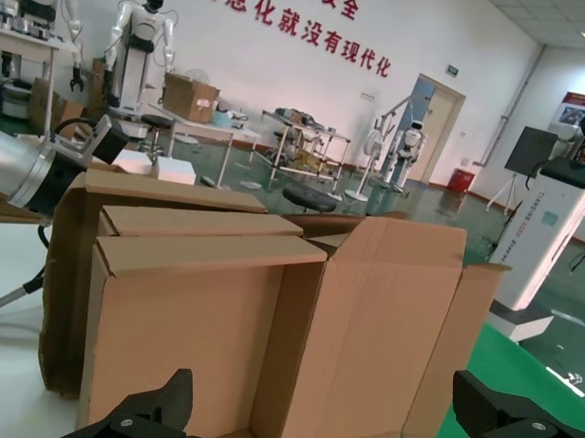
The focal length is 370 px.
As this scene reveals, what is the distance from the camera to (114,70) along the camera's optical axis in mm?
3816

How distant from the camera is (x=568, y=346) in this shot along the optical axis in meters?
2.695

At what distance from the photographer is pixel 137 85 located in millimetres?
3972

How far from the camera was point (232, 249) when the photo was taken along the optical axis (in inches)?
11.27

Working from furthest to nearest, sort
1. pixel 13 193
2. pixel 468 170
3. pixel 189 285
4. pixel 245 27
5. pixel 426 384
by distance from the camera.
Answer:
pixel 468 170, pixel 245 27, pixel 426 384, pixel 13 193, pixel 189 285

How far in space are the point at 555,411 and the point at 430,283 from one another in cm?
48.1

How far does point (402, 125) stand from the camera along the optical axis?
6559 millimetres

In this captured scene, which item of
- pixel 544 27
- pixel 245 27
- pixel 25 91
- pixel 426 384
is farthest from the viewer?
pixel 544 27

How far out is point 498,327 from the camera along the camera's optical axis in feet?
7.102

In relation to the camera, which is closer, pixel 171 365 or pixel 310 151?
pixel 171 365

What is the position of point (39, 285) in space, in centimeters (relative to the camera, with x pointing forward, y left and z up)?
(47.7, 32.8, -8.7)

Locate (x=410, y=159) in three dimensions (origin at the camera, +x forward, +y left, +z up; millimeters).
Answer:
(6328, -2010, 1009)

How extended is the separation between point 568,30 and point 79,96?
730.7 centimetres

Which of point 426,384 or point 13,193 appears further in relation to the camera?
point 426,384

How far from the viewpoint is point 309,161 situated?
5070mm

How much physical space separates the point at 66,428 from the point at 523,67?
28.830 feet

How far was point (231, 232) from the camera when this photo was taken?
12.53 inches

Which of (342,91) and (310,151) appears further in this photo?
(342,91)

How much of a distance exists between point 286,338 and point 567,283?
202.24 inches

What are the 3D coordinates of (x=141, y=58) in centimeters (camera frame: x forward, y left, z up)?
(389.1, 157.7, 168.7)

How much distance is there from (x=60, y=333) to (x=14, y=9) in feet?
10.085

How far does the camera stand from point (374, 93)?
20.214 feet

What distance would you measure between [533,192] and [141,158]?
234.4cm
